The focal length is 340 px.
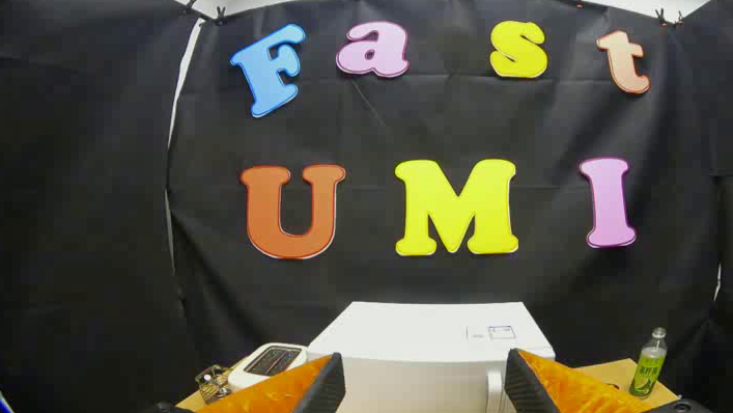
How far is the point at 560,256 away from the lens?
76.9cm

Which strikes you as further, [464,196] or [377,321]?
[464,196]

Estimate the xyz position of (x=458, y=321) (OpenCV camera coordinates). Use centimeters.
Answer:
(16.4, 24.2, 56.1)

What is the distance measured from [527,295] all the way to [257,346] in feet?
2.62

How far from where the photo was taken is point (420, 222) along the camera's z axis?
88.1cm

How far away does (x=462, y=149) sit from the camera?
878mm

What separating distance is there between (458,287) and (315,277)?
15.41 inches

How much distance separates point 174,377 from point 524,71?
152.7cm

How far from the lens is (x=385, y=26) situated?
93.6 centimetres

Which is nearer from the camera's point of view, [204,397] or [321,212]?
[204,397]

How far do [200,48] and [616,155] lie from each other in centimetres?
144.5

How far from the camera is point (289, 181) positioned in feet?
3.03

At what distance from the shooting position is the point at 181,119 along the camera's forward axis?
924 mm

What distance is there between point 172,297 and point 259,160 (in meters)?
0.54

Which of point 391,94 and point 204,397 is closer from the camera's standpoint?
point 204,397

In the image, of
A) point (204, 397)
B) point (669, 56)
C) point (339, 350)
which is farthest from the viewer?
point (669, 56)

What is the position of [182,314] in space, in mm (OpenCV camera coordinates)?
(-584, 362, 861)

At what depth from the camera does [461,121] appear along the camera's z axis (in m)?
0.88

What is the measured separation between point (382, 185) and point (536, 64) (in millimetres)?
646

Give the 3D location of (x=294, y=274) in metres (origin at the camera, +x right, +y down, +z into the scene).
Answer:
(-0.203, 0.210, 0.889)

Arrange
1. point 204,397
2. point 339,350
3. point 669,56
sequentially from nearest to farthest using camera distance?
point 339,350 → point 204,397 → point 669,56

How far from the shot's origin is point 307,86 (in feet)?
3.13

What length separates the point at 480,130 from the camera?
0.87 m
